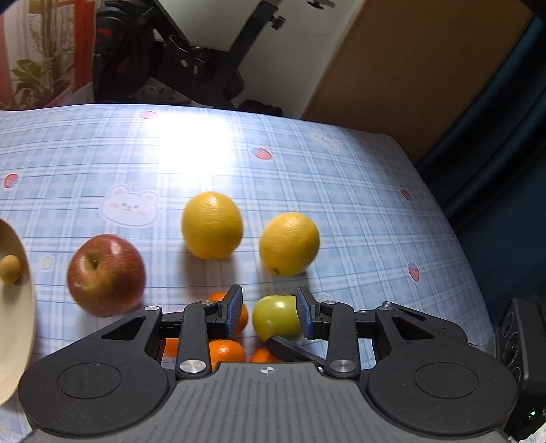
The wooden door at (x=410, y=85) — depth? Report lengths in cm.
43.0 centimeters.
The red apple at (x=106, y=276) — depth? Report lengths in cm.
14.0 centimeters.
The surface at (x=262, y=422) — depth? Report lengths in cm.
4.3 centimeters.
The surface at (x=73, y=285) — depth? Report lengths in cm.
13.2 centimeters.
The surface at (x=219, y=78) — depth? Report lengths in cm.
80.1 centimeters.
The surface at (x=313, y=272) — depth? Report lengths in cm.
26.5 centimeters.
